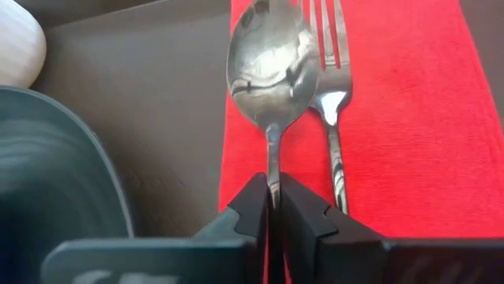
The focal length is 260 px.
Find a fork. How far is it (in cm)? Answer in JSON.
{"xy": [333, 95], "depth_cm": 12.1}
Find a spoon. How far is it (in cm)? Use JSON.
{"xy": [273, 57], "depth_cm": 10.7}
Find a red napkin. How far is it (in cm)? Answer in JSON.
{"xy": [422, 141], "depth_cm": 10.4}
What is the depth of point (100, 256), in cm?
3.3
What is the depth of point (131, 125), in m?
0.154
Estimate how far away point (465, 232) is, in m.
0.091
